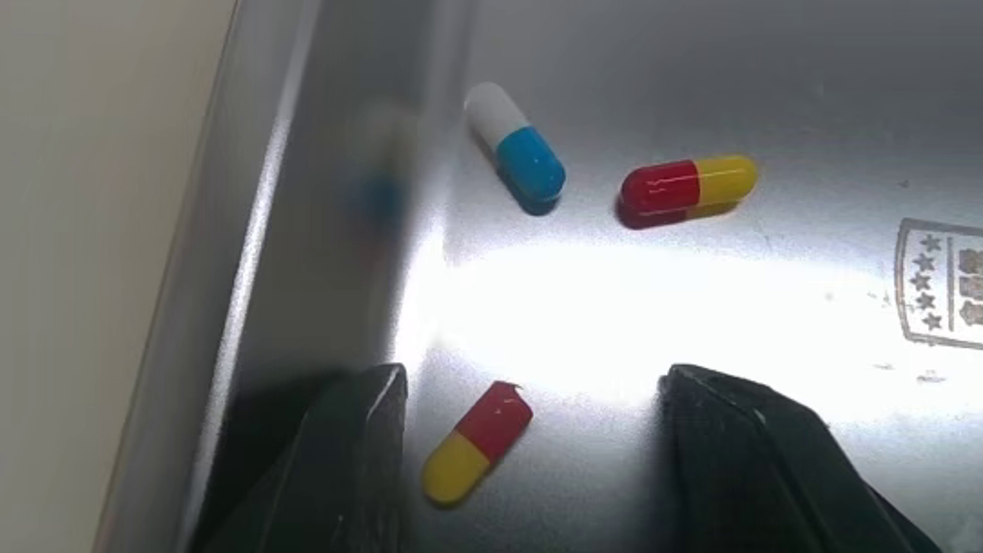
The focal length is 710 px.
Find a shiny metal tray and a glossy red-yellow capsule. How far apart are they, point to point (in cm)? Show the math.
Shiny metal tray: pixel (666, 20), depth ≈ 11.9 cm
Glossy red-yellow capsule: pixel (670, 187), depth ≈ 10.5 cm
Gap across the image ≈ 3.1 cm
Depth gap = 11.9 - 10.5 = 1.4 cm
Distance = sqrt(gap across the image^2 + depth gap^2) = sqrt(3.1^2 + 1.4^2) = 3.4 cm
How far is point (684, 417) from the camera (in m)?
0.099
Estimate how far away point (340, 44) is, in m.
0.092
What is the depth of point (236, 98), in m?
0.084
